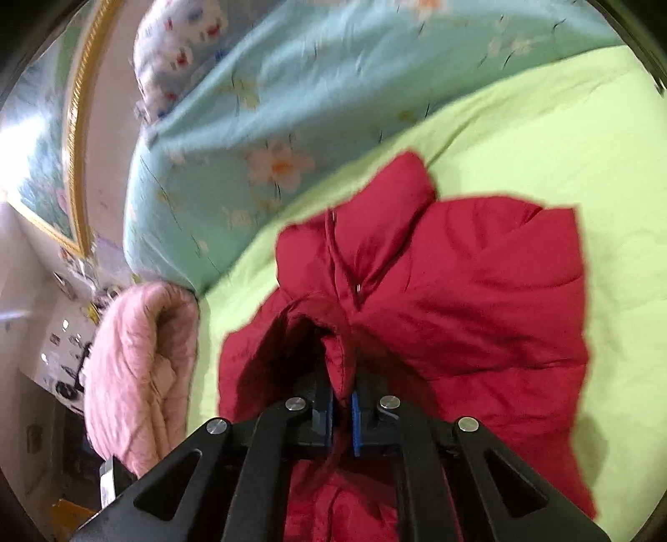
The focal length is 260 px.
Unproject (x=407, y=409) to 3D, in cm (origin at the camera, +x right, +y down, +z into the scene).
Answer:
(2.2, 3.9, 7.2)

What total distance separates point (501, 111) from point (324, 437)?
343 millimetres

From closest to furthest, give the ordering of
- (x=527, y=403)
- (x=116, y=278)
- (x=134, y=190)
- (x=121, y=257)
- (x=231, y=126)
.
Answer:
(x=527, y=403) → (x=231, y=126) → (x=134, y=190) → (x=121, y=257) → (x=116, y=278)

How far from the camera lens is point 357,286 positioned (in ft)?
0.92

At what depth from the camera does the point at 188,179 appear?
368mm

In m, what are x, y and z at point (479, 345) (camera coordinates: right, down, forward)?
(0.082, 0.035, 0.130)

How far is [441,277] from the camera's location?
0.15 metres

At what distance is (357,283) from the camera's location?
0.918 feet

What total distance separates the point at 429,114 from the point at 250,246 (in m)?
0.41

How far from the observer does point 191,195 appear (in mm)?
398

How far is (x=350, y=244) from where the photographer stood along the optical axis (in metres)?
0.28

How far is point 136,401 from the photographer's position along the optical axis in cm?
46.8

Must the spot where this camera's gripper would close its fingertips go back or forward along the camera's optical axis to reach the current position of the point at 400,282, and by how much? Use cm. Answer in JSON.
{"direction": "forward", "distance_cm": 10.8}

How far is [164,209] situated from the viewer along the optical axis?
16.74 inches

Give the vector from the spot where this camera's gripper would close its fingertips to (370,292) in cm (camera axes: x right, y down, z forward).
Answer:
(3.3, -2.9, 13.6)

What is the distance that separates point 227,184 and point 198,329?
538 mm

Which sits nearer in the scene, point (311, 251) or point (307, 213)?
point (311, 251)

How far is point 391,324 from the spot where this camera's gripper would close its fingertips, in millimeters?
58

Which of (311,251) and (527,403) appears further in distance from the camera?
(311,251)

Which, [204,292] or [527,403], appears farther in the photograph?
[204,292]

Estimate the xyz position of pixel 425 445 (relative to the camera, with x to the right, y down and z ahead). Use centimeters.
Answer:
(2.4, 4.3, 5.7)

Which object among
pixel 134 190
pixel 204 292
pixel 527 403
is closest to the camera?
pixel 527 403

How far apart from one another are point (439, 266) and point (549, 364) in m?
0.12

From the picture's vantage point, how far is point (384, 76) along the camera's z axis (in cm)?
22.9

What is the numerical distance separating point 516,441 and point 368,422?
0.351 ft

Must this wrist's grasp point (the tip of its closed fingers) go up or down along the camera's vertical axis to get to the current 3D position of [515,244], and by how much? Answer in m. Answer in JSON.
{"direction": "up", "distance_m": 0.060}

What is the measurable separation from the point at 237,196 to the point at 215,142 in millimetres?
116
